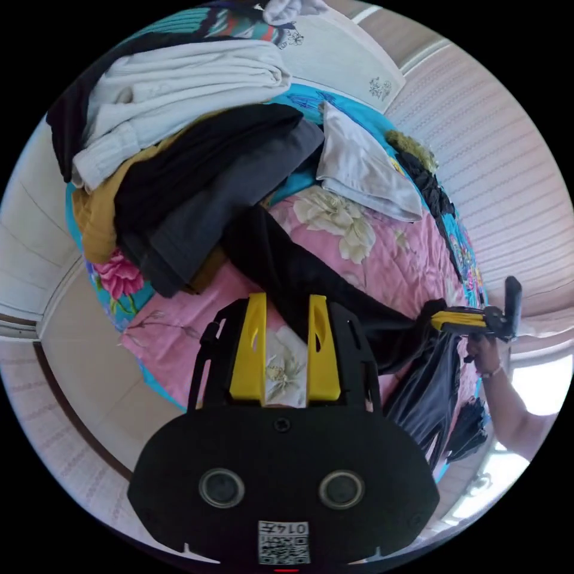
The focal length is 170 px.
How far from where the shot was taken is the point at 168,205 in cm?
11.8

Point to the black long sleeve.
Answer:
[334, 299]

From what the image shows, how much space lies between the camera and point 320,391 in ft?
0.20

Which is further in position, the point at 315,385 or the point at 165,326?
the point at 165,326

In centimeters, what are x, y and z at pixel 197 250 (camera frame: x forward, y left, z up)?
(13.1, 8.0, 3.7)

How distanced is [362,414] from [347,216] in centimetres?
28.5

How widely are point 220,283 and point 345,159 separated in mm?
285

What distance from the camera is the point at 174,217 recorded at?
0.387 feet

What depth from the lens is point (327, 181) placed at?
0.25 m

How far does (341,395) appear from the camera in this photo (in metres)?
0.06

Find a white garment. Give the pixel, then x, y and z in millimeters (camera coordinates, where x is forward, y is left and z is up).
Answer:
[364, 167], at (243, -139, 232)

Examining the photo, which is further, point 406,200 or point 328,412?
point 406,200

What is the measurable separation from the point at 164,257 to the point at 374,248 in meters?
0.30

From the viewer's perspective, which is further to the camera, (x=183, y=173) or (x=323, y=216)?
(x=323, y=216)

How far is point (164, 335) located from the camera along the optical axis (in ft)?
0.47

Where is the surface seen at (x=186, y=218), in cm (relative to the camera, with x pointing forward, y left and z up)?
(12.3, 9.0, 6.5)

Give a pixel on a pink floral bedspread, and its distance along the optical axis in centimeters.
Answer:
(394, 252), 29.3 centimeters

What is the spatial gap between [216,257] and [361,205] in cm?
28.8

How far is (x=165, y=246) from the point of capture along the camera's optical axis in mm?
115

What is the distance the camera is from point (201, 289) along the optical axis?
0.476 feet
